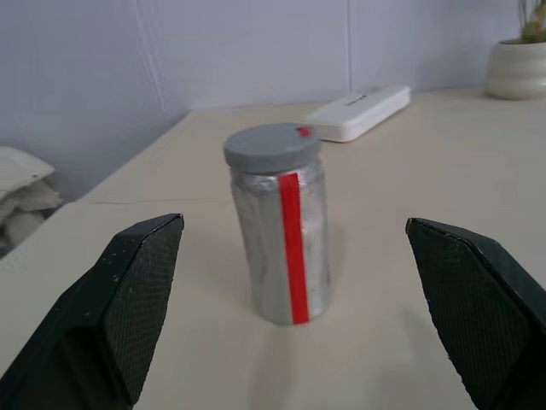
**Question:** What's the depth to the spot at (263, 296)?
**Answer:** 8.1 in

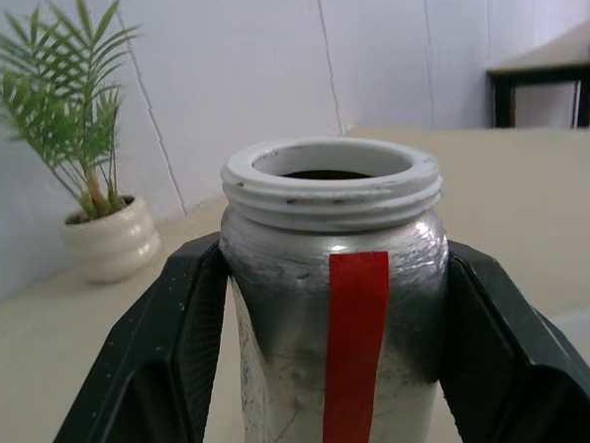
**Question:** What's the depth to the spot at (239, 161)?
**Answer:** 3.2 in

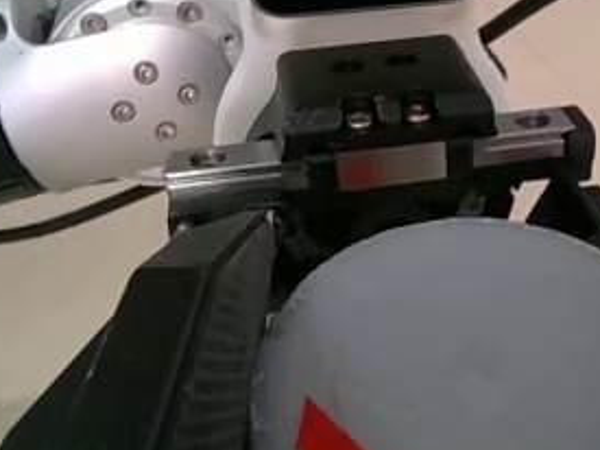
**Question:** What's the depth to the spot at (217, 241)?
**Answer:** 3.4 in

